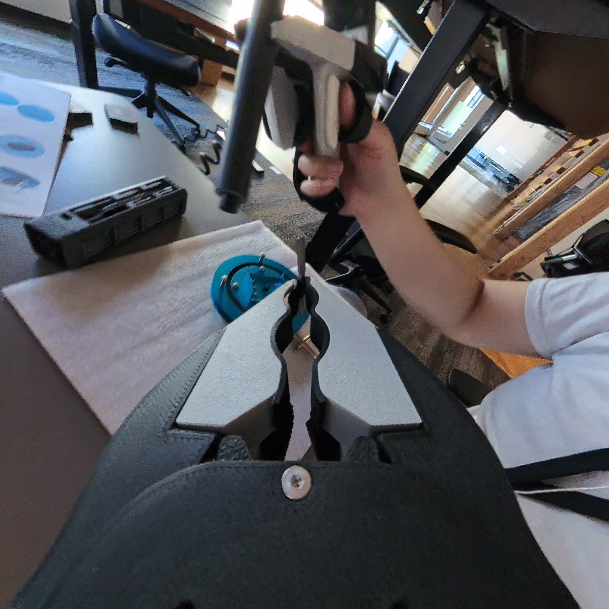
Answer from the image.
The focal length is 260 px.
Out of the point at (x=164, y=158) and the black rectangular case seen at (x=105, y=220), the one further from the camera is the point at (x=164, y=158).
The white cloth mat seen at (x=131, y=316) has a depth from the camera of 24.6 centimeters.
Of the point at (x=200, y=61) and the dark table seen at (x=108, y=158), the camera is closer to the dark table seen at (x=108, y=158).
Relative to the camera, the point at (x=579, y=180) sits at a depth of 403.4 centimeters.
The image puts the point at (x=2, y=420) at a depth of 17.0 centimeters.
